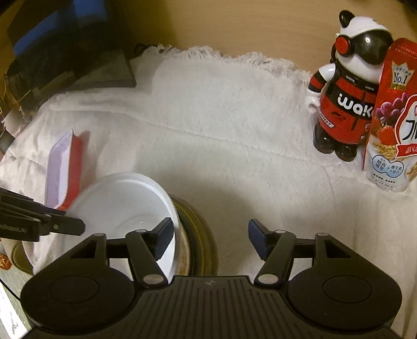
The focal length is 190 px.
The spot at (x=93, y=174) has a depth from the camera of 35 cm.
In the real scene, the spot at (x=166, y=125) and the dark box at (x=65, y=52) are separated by 36 cm, point to point.
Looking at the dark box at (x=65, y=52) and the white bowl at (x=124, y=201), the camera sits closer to the white bowl.
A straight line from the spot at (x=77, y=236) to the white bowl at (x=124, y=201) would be 8 cm long.
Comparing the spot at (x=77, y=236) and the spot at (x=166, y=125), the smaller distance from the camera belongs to the spot at (x=77, y=236).
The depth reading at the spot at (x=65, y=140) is 37 cm.
